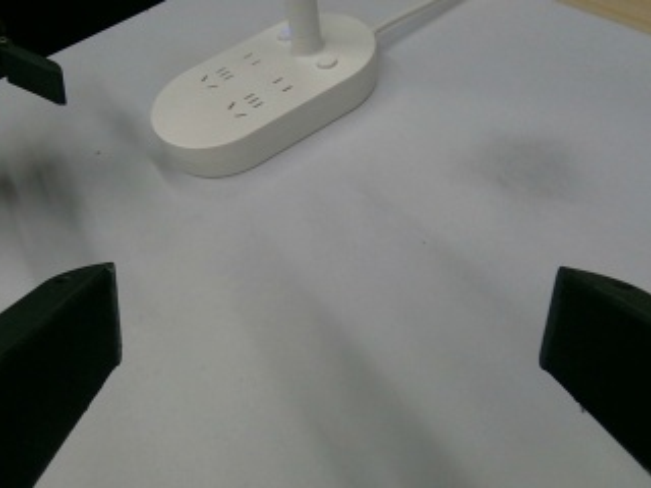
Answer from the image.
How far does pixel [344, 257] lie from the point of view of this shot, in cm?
Depth: 26.1 centimeters.
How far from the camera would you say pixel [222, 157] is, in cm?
29.2 centimeters.
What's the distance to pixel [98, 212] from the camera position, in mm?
Its depth is about 306 millimeters.
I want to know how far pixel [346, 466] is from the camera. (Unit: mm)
Somewhere near 199 millimeters.
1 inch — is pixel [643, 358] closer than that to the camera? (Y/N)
N
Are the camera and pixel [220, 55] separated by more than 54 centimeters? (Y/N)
N
